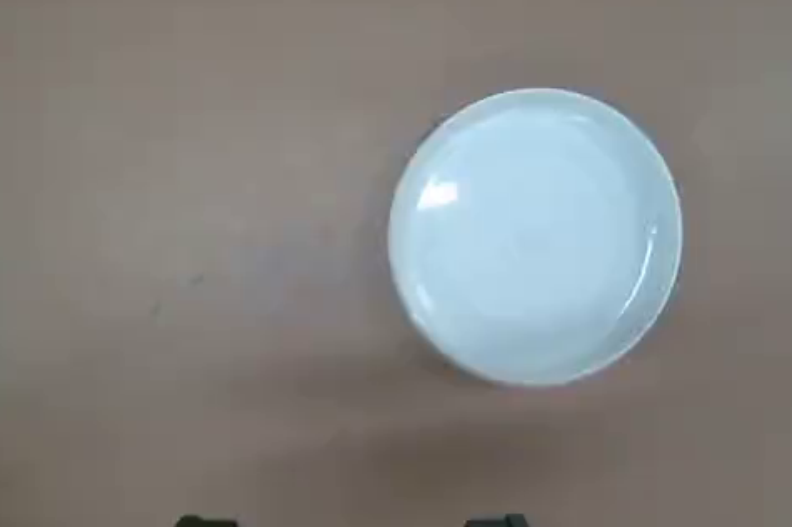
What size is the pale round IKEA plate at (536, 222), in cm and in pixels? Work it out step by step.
Physical size ~ 18.6 cm
Edge pixels: (535, 89), (535, 384)
Size in the image = 384 - 89 = 295 px
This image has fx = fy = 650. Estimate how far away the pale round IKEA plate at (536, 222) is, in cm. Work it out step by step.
Distance from the camera = focal length * physical size / size in the image = 650 * 18.6 / 295 = 41.0 cm
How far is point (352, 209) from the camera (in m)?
0.413
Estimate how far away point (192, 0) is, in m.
0.397
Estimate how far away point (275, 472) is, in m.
0.426
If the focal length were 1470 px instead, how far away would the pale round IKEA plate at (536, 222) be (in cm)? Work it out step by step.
Distance from the camera = focal length * physical size / size in the image = 1470 * 18.6 / 295 = 92.7 cm
